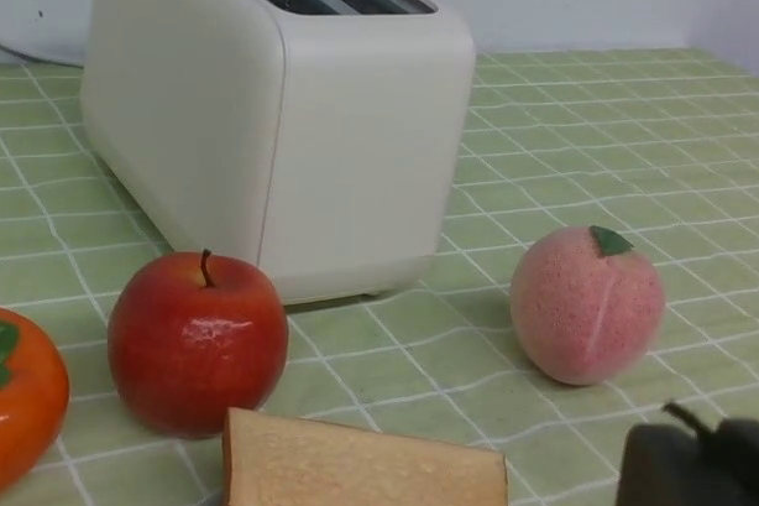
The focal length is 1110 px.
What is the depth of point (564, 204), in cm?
76.9
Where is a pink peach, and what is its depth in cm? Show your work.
Pixel: (587, 303)
Edge pixels: (542, 238), (627, 366)
Size in pixels = sqrt((627 - 542)^2 + (366 - 238)^2) = 154 px
True size: about 7.5 cm
Depth = focal length * true size / size in pixels = 1110 * 7.5 / 154 = 54.1 cm
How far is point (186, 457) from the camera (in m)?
0.47
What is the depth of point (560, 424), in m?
0.54
